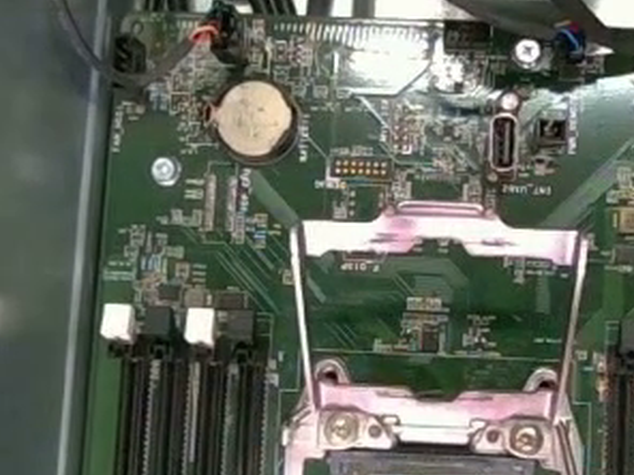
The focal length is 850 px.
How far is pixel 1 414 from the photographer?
19.5 cm

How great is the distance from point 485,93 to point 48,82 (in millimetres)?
108

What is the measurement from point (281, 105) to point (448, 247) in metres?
0.057

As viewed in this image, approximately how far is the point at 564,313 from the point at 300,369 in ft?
0.230

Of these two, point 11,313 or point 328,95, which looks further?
point 328,95

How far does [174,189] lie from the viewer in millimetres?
233

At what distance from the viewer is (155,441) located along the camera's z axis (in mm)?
225

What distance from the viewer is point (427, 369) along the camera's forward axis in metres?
0.217

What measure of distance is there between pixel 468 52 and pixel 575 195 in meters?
0.048

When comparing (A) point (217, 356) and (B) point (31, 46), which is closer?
(B) point (31, 46)

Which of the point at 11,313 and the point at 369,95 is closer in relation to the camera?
the point at 11,313

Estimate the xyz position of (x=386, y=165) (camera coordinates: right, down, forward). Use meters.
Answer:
(0.019, -0.019, 0.224)

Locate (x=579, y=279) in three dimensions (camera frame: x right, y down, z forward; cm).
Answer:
(6.6, 1.1, 20.8)

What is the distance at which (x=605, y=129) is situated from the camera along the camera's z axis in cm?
21.6

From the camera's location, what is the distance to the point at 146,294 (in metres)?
0.231

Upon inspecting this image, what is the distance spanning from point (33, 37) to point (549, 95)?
12.6cm

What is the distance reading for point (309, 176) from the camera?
22.7 centimetres

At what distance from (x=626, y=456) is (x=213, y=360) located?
10.7 centimetres

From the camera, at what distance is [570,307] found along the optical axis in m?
0.214

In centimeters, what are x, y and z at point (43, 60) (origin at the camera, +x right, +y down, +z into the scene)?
(-6.2, -4.1, 20.5)

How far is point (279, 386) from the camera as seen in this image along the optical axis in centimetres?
22.2
